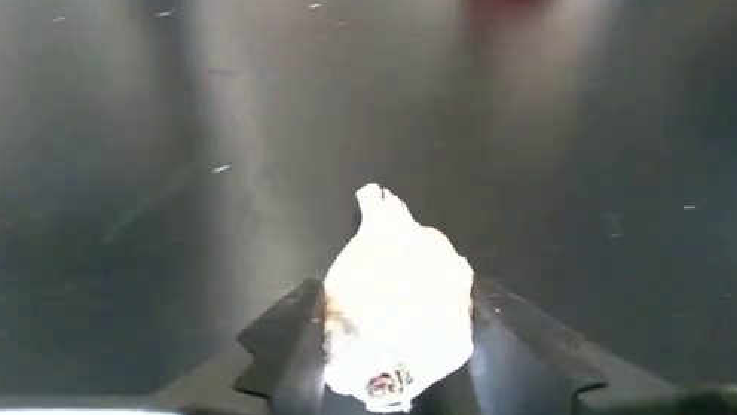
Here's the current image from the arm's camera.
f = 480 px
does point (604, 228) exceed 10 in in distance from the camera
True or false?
False.

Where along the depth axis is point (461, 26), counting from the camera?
0.210 m.

